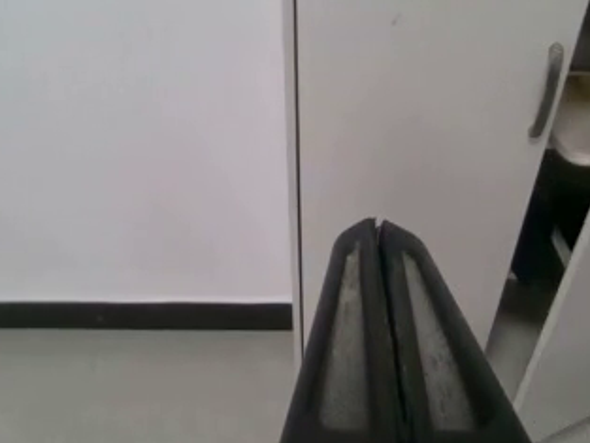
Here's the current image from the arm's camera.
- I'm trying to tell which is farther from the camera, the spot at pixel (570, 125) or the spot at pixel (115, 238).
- I'd go with the spot at pixel (115, 238).
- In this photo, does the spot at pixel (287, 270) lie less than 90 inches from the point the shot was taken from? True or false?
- True.
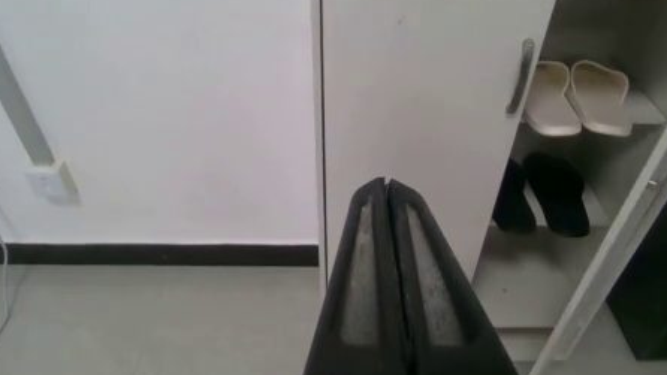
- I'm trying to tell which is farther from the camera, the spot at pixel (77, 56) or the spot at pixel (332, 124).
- I'd go with the spot at pixel (77, 56).
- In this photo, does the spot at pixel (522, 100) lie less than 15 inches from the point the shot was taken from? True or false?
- False.
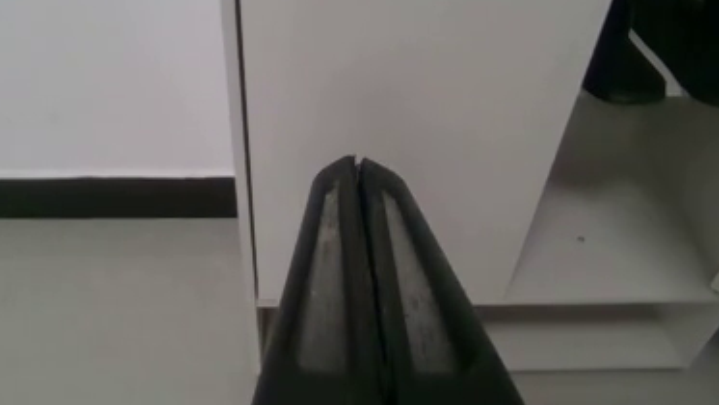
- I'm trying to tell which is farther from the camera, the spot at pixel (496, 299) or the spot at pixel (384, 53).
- I'd go with the spot at pixel (496, 299).
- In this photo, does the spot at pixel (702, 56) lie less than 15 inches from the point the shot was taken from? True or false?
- False.
